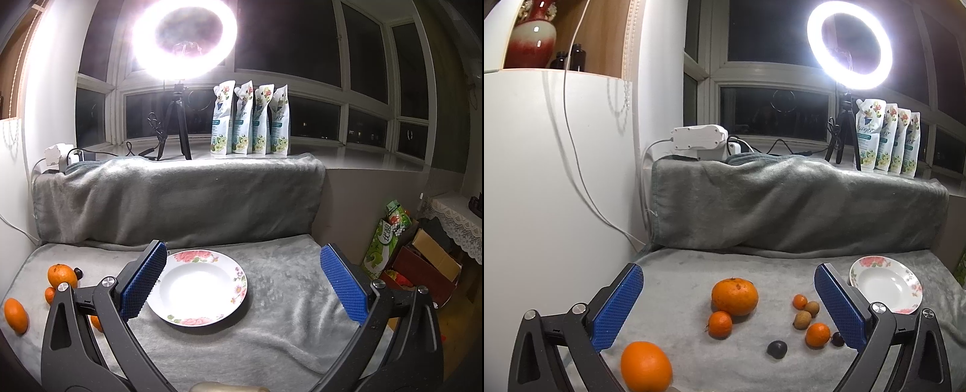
The camera is separated from the tiny kumquat at (799, 301) by 291 mm.
From the viewpoint of this photo, the small mandarin at (720, 323) is 244 mm away.
Comparing pixel (760, 94) with pixel (793, 249), the object at greater depth is pixel (760, 94).
Pixel (850, 173) appears at a camera distance of 381 mm.
